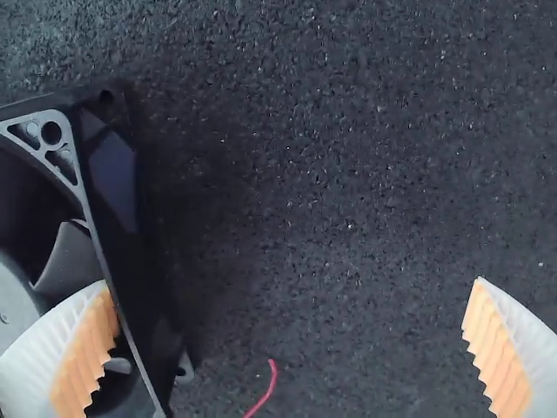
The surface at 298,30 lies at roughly 4 inches from the camera.
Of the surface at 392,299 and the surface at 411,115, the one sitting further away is the surface at 392,299.
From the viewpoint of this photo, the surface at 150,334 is 4 inches away.
